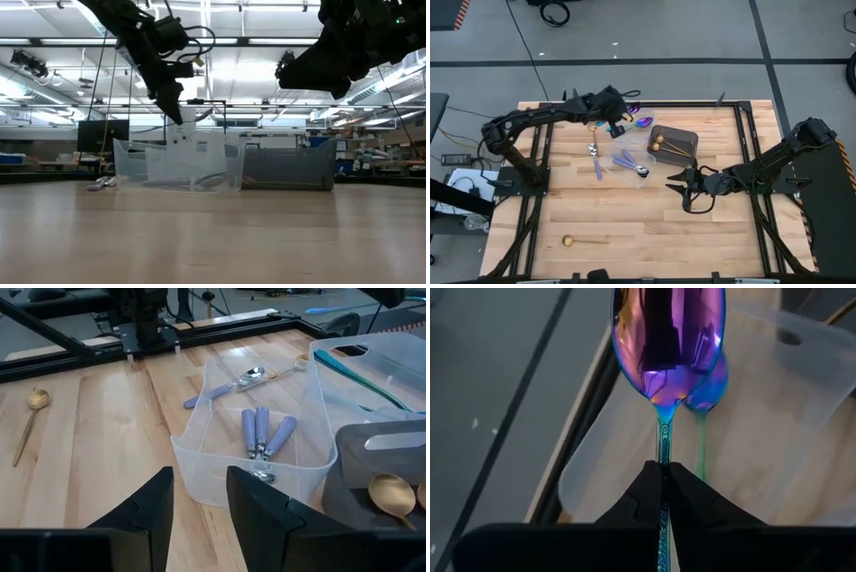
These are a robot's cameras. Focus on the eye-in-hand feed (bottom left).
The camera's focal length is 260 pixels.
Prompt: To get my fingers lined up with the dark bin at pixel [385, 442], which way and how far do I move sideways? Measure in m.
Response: 0.182 meters to the right

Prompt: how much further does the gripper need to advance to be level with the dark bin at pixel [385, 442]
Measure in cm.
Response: 12.2 centimeters

